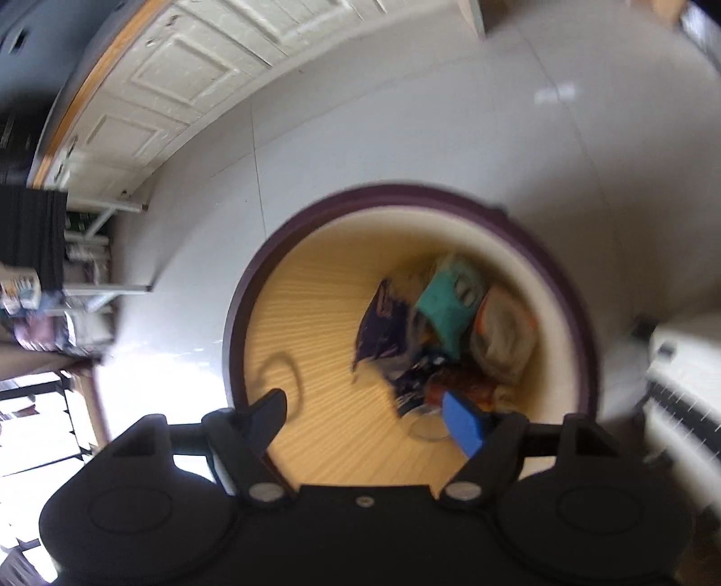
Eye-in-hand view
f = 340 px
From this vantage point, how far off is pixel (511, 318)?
31.2 cm
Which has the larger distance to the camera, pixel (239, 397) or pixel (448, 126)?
pixel (448, 126)
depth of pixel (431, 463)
29.6 cm
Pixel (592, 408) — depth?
13.9 cm
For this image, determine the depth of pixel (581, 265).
55.3 cm
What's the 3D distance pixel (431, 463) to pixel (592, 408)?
19.2 cm
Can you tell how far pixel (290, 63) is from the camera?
73.9 cm
